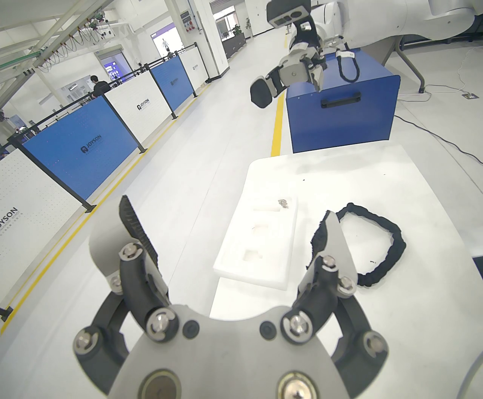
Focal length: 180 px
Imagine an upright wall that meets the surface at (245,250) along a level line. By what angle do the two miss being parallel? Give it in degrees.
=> about 86°
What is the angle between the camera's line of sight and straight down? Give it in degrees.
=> about 49°
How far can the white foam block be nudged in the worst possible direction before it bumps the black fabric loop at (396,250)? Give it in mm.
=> about 113 mm
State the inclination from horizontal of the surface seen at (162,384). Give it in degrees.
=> about 16°
